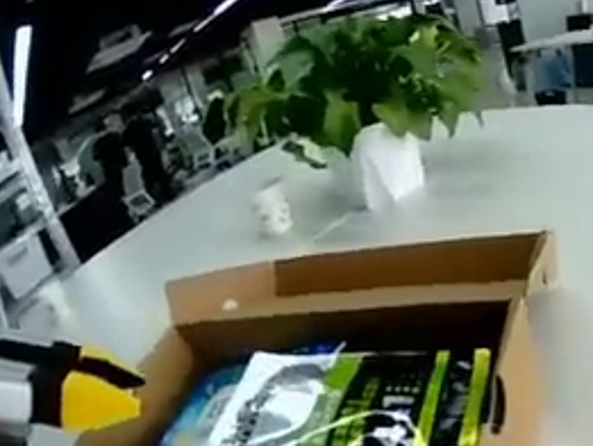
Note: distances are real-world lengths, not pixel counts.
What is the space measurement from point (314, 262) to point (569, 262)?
25.3 cm

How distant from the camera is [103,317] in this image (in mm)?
872

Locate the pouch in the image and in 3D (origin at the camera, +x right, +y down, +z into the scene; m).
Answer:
[357,426], at (0.028, 0.101, 0.223)

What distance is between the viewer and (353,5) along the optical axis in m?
6.129

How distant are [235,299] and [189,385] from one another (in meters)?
0.105

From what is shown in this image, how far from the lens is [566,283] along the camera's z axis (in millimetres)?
363

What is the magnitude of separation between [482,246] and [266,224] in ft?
1.544

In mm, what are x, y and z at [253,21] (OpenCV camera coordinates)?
(-766, -2764, 6256)

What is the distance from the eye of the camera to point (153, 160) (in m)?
5.456

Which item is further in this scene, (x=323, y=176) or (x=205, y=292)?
(x=323, y=176)

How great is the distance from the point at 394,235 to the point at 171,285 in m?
0.309

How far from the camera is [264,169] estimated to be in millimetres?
1547

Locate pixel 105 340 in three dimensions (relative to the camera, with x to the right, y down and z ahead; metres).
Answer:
(-0.332, 0.173, 0.748)

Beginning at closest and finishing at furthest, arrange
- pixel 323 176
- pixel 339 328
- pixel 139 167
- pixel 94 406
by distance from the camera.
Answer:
1. pixel 94 406
2. pixel 339 328
3. pixel 323 176
4. pixel 139 167

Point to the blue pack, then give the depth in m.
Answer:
[191, 422], 0.359 m

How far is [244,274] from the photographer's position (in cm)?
48.9

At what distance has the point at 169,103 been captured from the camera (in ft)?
20.189

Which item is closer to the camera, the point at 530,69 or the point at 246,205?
the point at 246,205

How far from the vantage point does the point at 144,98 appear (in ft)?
19.908
